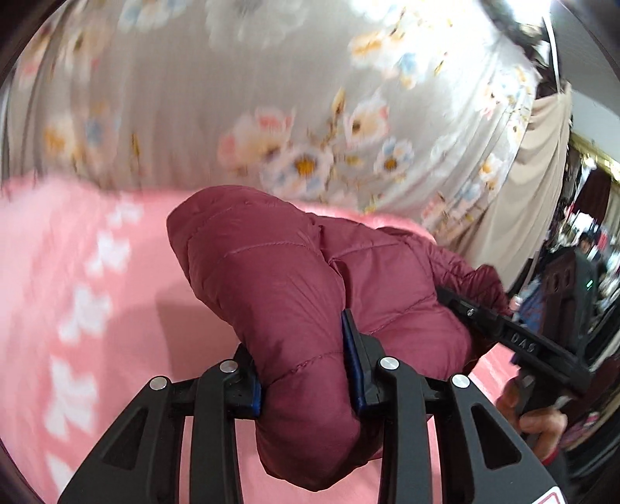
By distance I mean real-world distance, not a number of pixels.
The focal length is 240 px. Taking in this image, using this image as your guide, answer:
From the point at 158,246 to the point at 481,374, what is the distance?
78.6 centimetres

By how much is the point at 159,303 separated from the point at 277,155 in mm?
468

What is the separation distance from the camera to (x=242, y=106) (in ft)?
1.483

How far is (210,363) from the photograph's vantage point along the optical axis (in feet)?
0.954

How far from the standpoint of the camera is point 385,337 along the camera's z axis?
0.384 feet

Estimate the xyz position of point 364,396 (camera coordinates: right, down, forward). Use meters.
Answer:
(0.017, 0.043, 0.067)

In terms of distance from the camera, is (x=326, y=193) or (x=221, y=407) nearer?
(x=221, y=407)

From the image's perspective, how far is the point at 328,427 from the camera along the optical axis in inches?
2.47

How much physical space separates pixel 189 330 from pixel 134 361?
10.5 centimetres

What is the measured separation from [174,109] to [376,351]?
58.9 centimetres

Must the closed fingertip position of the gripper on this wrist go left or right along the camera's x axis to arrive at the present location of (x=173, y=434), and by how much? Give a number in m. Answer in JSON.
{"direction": "left", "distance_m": 0.042}

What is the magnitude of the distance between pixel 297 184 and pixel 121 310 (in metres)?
0.586

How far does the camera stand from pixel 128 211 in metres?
0.459

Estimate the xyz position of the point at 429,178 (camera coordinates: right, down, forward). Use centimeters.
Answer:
(45.8, -31.6, 81.1)

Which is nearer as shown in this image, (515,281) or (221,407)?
(221,407)

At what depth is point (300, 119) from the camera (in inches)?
21.04

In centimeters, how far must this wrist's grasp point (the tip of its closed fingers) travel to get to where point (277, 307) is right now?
5.0

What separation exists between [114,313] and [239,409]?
1.211 feet

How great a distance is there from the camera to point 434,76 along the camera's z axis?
0.528 meters

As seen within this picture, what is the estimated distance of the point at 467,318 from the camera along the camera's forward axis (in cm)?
15.4

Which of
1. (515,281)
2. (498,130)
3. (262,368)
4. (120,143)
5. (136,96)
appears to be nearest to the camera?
(262,368)

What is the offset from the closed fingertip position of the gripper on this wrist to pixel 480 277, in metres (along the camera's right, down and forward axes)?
(0.144, -0.020, 0.036)

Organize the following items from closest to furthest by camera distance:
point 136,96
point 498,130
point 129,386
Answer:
point 129,386, point 136,96, point 498,130

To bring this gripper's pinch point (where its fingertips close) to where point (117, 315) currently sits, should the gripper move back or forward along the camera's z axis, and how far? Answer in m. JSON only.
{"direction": "forward", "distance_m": 0.154}

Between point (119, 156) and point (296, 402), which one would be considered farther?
point (119, 156)

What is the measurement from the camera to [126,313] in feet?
0.974

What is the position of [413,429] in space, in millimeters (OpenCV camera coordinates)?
(27, 44, 47)
